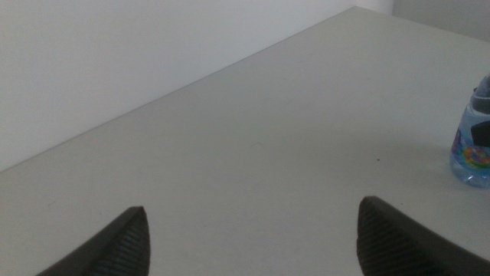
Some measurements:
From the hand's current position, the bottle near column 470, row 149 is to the right.
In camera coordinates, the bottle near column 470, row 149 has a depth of 13.7 inches.
